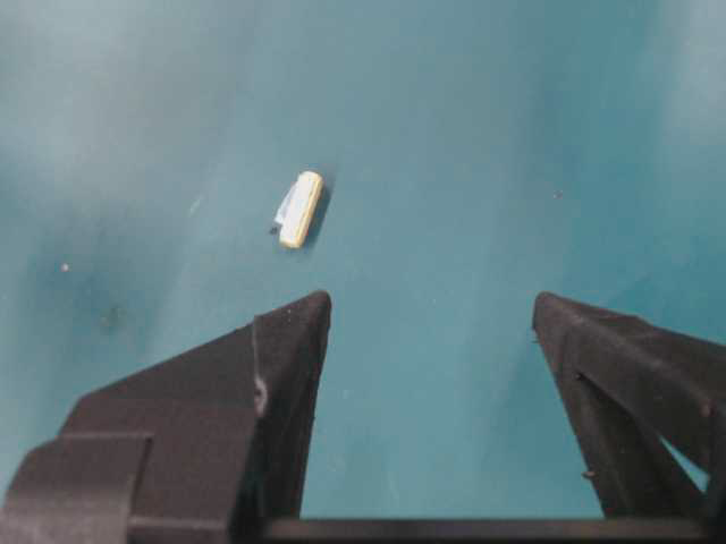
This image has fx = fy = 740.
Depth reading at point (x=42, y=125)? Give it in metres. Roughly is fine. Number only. 0.23
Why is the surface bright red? The surface isn't red; it is a blue-green teal colour.
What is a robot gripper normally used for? It is used for grasping and moving objects.
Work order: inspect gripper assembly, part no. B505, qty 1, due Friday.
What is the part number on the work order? B505
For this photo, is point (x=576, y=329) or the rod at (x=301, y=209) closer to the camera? point (x=576, y=329)
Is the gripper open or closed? It is open.
